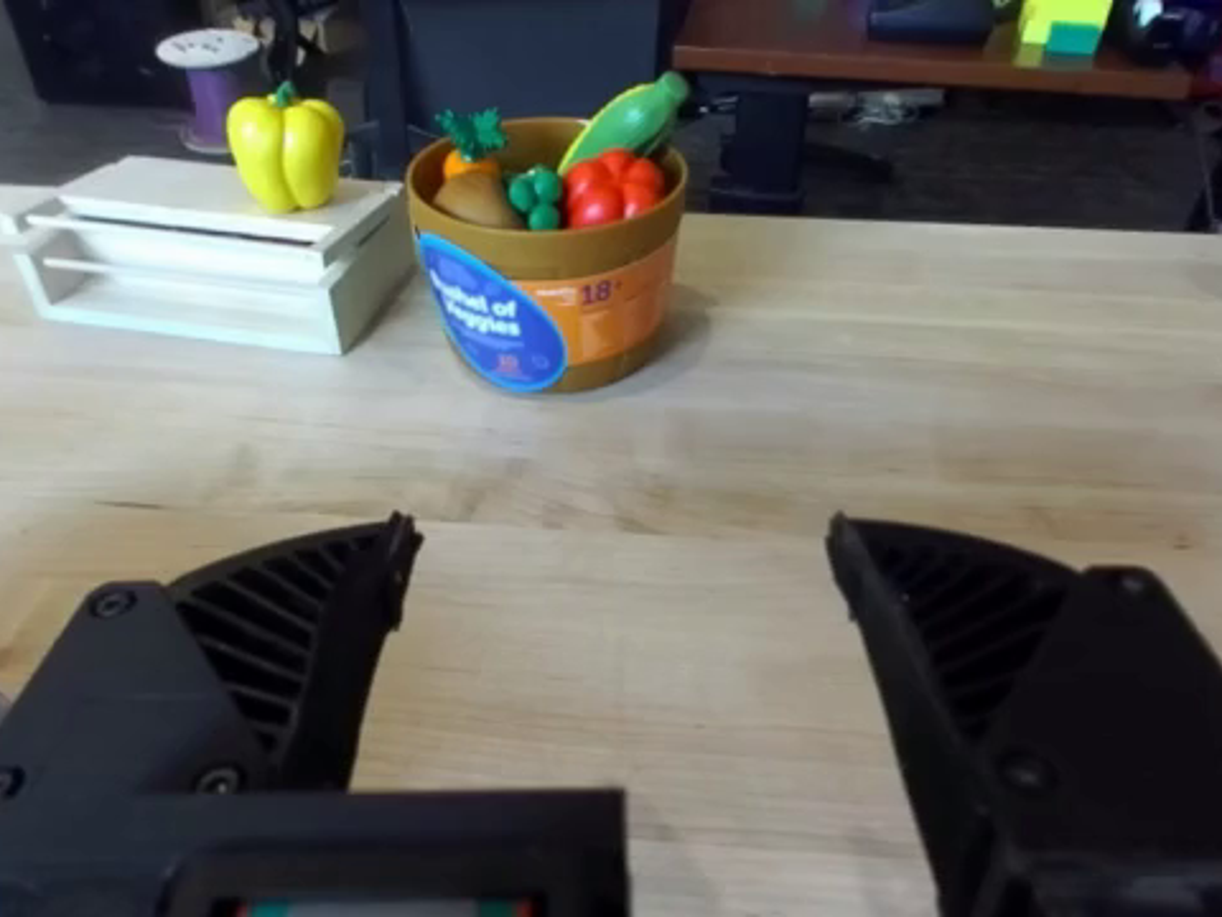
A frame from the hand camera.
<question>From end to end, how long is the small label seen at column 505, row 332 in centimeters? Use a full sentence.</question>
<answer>Taking its longest dimension, the small label seen at column 505, row 332 measures about 8.9cm.</answer>
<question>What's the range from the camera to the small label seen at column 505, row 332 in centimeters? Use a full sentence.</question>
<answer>In this image, the depth of the small label seen at column 505, row 332 is roughly 44.0cm.</answer>
